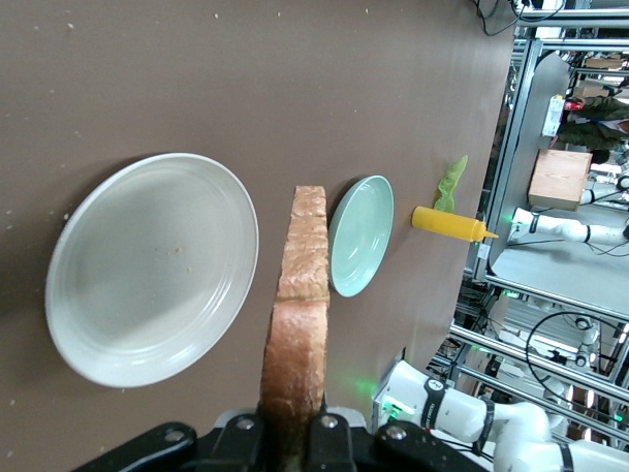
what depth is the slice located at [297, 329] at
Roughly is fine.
0.12 metres
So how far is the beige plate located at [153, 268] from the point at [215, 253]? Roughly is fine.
0.07 metres
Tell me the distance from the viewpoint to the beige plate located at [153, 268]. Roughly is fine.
0.34 metres
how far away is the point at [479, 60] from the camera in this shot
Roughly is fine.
1.04 metres
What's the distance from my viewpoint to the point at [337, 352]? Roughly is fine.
0.74 metres
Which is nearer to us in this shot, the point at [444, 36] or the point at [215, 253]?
the point at [215, 253]
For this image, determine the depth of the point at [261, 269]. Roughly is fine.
0.48 metres
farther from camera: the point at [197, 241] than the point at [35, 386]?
yes
